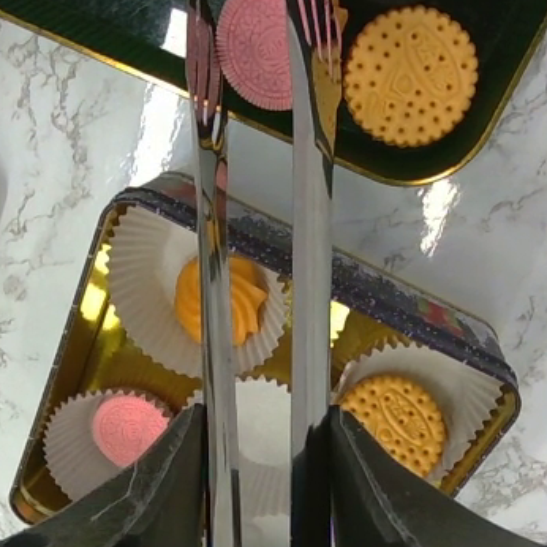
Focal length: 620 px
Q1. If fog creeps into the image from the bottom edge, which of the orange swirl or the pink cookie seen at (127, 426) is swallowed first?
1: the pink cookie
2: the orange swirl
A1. 1

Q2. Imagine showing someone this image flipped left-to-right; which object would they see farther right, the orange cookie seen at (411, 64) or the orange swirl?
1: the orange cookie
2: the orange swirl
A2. 2

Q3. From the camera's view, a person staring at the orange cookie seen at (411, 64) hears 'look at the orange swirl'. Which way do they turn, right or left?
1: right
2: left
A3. 2

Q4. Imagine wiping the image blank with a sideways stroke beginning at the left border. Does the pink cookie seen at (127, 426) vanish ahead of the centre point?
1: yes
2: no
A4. 1

